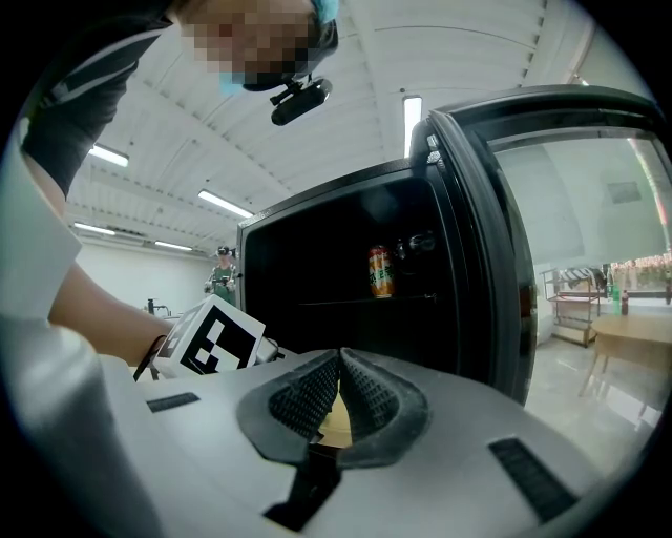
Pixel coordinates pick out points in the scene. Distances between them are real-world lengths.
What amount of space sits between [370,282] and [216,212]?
14.604 ft

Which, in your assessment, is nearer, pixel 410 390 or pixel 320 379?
pixel 410 390

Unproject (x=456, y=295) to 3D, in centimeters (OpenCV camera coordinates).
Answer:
(12.5, 2.7, 14.5)

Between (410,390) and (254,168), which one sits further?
(254,168)

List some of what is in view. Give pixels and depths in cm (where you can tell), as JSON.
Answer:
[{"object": "open glass door", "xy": [567, 241]}, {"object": "drink can", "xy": [382, 271], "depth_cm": 35.0}]

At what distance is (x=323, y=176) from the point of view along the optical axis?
271.4 centimetres

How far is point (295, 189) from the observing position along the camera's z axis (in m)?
3.003

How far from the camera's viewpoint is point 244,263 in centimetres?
28.3

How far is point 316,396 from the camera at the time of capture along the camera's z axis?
75mm

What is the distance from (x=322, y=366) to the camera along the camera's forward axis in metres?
0.083

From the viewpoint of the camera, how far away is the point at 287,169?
7.931 ft

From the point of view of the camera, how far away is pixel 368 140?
6.438 ft

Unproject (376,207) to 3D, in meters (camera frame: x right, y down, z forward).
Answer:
(0.057, -0.094, 0.225)

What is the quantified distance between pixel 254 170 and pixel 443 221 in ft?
10.200

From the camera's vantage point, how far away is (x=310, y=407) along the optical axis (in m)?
0.069

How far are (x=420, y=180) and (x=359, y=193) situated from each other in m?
0.080

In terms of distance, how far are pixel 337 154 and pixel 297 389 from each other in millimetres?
2893

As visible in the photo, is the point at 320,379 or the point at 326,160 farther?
the point at 326,160
